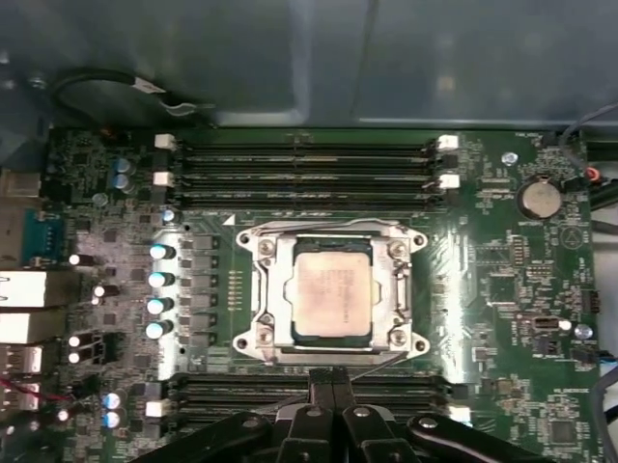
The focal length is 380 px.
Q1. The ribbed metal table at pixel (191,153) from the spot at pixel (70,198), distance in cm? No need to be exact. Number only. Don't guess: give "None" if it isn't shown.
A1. None

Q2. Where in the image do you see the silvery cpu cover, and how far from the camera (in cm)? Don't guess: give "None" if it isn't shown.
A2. (273,288), 20 cm

